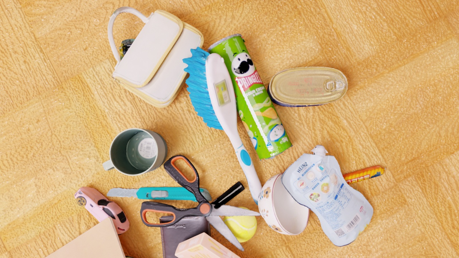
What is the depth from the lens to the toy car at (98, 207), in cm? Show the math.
Opposite edges: (77, 191), (129, 227)
True size parallel to the image plane: about 12.2 cm
Size in the image = sqrt((129 - 77)^2 + (227 - 191)^2) = 63 px
Focal length: about 330 px
Depth = focal length * true size / size in the image = 330 * 12.2 / 63 = 63.9 cm
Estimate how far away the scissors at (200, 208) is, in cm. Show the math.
Opposite edges: (165, 163), (259, 215)
True size parallel to the image plane: about 20.0 cm
Size in the image = sqrt((259 - 165)^2 + (215 - 163)^2) = 107 px
Depth = focal length * true size / size in the image = 330 * 20.0 / 107 = 61.7 cm
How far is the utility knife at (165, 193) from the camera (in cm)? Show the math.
Opposite edges: (108, 191), (210, 194)
True size parallel to the image plane: about 20.3 cm
Size in the image = sqrt((210 - 108)^2 + (194 - 191)^2) = 102 px
Depth = focal length * true size / size in the image = 330 * 20.3 / 102 = 65.7 cm
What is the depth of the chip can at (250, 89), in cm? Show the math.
Opposite edges: (222, 38), (277, 155)
True size parallel to the image plane: about 24.4 cm
Size in the image = sqrt((277 - 222)^2 + (155 - 38)^2) = 129 px
Depth = focal length * true size / size in the image = 330 * 24.4 / 129 = 62.4 cm
